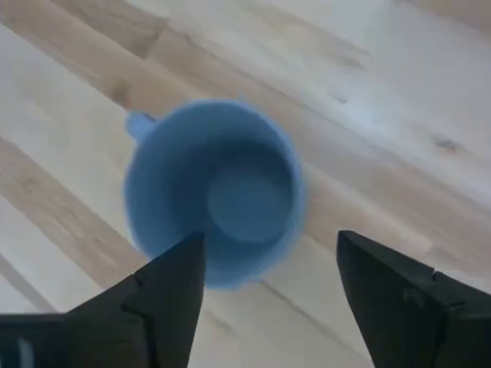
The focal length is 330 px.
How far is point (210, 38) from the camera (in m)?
0.266
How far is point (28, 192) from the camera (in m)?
0.305
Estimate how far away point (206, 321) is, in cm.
25.0
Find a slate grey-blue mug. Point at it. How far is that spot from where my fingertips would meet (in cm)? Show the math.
Where the fingertips would meet: at (272, 242), depth ≈ 10.9 cm
Slate grey-blue mug: at (213, 189), depth ≈ 24.9 cm
Forward = object depth - fingertip depth = 24.9 - 10.9 = 14.0 cm
Right of the fingertips ≈ -3.0 cm
Down from the fingertips ≈ -1.6 cm
Distance = √(forward² + right² + down²) = √(14.0² + (-3.0)² + (-1.6)²) = 14.4 cm
